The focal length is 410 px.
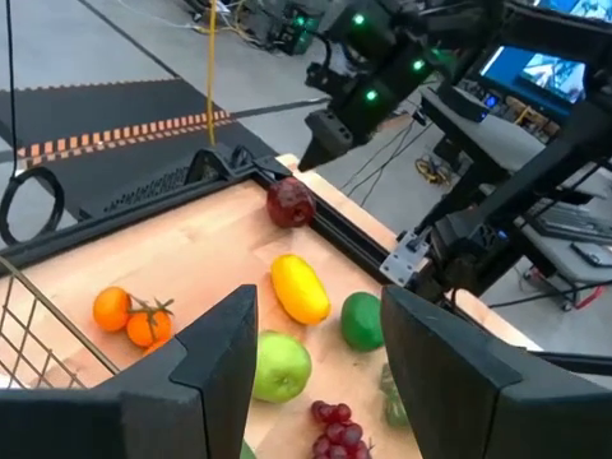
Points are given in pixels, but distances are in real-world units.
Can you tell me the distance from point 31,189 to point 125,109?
93.5 cm

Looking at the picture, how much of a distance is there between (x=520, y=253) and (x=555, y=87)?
1.797 ft

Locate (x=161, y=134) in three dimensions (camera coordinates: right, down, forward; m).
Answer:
(-0.816, -0.534, 2.276)

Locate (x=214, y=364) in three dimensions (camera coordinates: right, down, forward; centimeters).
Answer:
(-1.5, 2.1, 6.4)

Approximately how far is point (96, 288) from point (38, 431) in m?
0.455

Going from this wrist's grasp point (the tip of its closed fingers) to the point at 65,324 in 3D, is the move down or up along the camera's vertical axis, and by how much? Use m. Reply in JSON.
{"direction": "down", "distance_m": 0.047}

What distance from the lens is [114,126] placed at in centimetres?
212.6

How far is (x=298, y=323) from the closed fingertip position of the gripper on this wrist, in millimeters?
452

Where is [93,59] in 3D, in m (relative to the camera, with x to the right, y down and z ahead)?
(-1.373, -1.100, 2.574)

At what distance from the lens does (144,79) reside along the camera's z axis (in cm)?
269.2

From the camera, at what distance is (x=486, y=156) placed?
119.1 centimetres

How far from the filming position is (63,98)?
209.6 centimetres

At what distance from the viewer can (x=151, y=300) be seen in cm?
46.1

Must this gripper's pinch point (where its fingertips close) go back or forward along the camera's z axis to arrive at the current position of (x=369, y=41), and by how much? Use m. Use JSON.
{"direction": "forward", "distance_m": 0.335}

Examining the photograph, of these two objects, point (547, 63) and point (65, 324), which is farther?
point (547, 63)

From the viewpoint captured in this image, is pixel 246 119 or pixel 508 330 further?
pixel 246 119

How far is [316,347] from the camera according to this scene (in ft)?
1.752

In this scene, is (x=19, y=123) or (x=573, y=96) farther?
(x=19, y=123)

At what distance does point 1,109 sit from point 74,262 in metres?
1.887

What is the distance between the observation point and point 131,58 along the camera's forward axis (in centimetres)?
284.7

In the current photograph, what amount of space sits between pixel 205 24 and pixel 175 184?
3730 mm

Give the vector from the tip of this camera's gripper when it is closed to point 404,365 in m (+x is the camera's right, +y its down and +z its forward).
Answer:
(0.018, 0.009, -0.020)

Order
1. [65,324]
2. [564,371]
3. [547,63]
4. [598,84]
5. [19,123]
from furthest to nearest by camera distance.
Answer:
[19,123] > [547,63] > [598,84] > [65,324] > [564,371]

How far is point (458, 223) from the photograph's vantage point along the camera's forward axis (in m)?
0.651

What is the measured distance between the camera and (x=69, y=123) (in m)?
1.973

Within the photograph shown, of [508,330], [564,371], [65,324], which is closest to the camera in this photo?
[564,371]

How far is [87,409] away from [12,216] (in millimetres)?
1731
